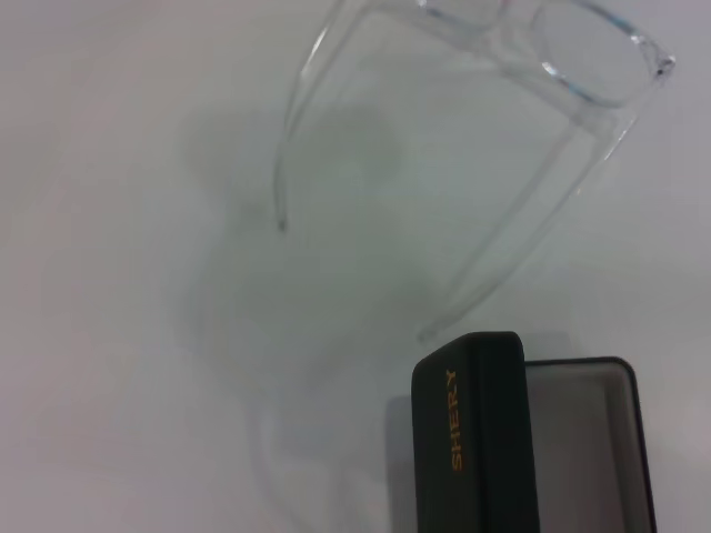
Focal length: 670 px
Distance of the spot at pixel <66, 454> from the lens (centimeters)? 29.9 centimetres
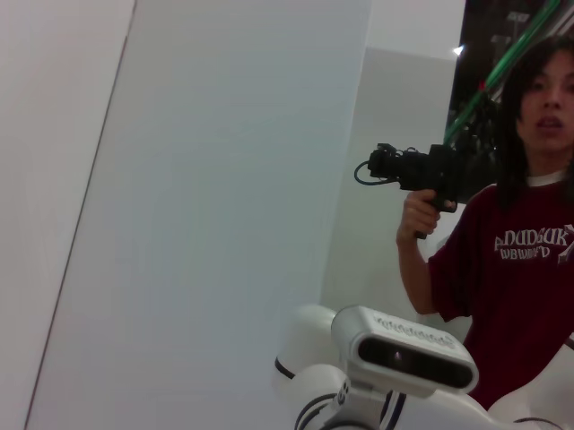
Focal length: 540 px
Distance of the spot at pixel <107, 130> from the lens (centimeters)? 86.8 centimetres
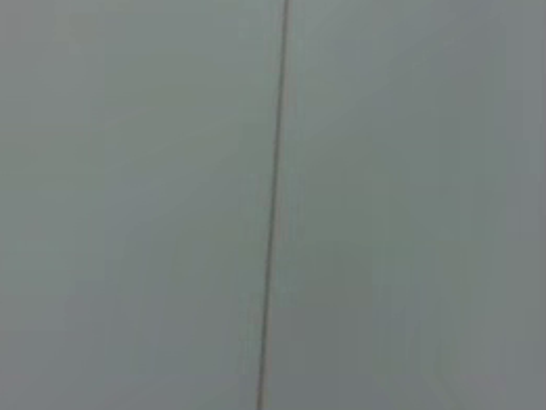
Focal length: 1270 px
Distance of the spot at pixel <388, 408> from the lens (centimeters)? 83.2 centimetres
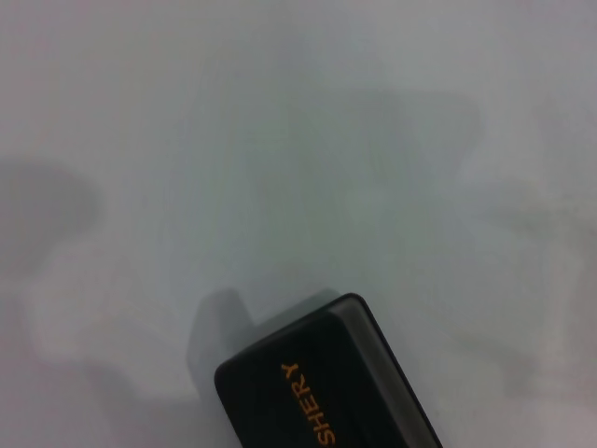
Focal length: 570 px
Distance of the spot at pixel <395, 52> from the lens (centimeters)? 32.6 centimetres
